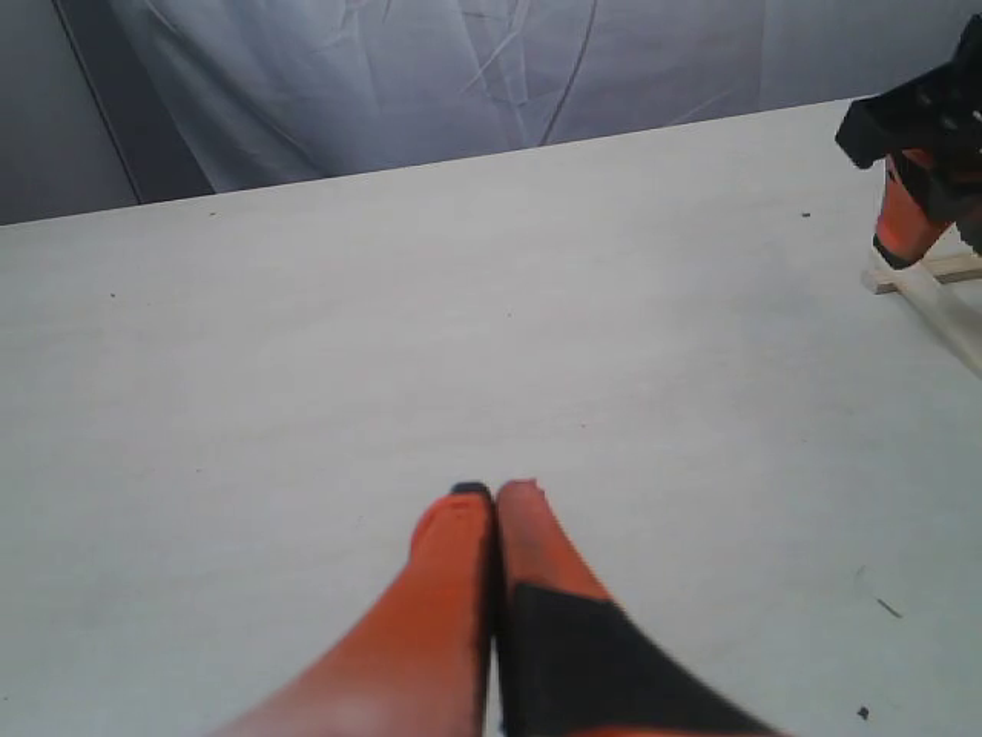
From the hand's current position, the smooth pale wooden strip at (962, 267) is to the right.
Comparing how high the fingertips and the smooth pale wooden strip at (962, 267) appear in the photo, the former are lower.
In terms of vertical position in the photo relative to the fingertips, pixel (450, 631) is further down.
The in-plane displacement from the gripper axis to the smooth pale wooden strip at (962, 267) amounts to 27.1 cm to the right and 4.6 cm down.
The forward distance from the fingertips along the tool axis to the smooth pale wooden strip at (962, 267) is 32.3 cm.
